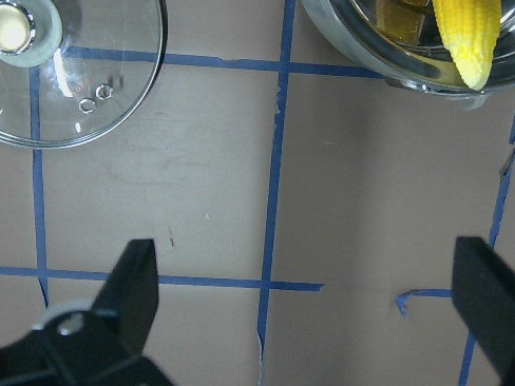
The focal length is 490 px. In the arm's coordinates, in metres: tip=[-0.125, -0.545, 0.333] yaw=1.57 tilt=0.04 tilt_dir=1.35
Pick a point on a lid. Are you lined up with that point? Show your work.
Lid: pixel (44, 8)
Spot straight below the gripper: (273, 99)
Gap right in the picture ~ -0.193 m
Gap up in the picture ~ 0.088 m
Picture right, in the arm's axes = (cos(yaw), sin(yaw)) = (cos(1.57), sin(1.57)) = (0.001, 1.000)
Picture up, in the arm's axes = (-sin(yaw), cos(yaw)) = (-1.000, 0.001)
Move = gap right * picture right + gap up * picture up = -0.193 * (0.001, 1.000) + 0.088 * (-1.000, 0.001) = (-0.088, -0.193) m
Goal = tip + move = (-0.125, -0.545) + (-0.088, -0.193) = (-0.213, -0.738) m
Distance to move = sqrt((-0.088)**2 + (-0.193)**2) = 0.212 m
Lined up (within 0.02 m)? 0.212 >= 0.02, so no
